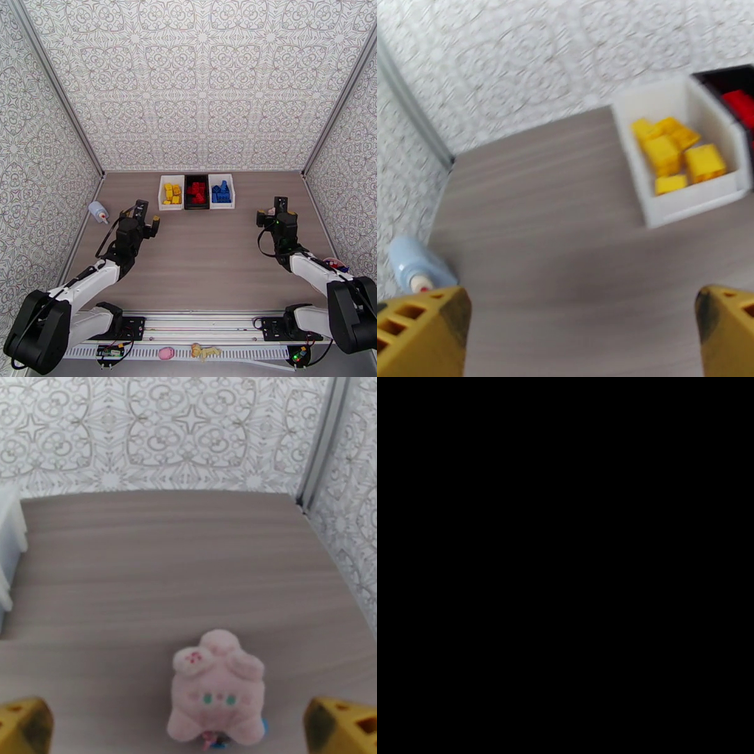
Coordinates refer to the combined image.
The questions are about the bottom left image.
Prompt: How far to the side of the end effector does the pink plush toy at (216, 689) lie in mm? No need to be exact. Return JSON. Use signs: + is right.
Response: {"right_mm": 22}

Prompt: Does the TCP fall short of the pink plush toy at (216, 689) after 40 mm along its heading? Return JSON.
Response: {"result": true}

